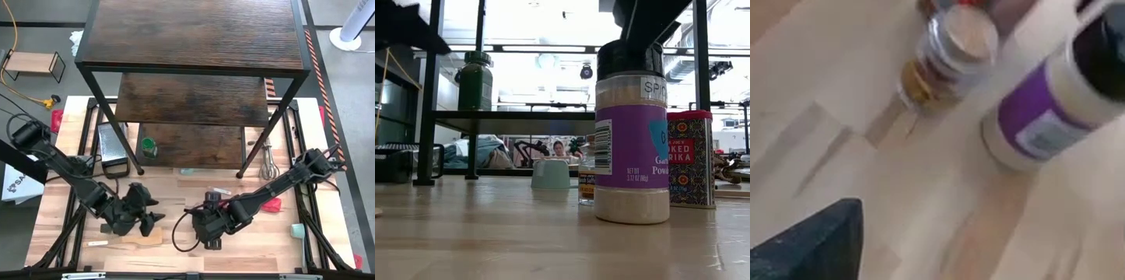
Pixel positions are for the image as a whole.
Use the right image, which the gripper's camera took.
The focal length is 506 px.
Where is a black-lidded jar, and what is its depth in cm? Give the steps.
Position in the image: (1066, 98)
Endpoints: (1052, 55), (1105, 126)
Span in pixels = sqrt((1105 - 1052)**2 + (126 - 55)**2) = 89 px
True span ~ 4.3 cm
Depth = focal length * true span / span in pixels = 506 * 4.3 / 89 = 24.4 cm
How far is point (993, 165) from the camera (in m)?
0.301
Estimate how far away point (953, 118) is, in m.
0.303
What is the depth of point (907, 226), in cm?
26.3
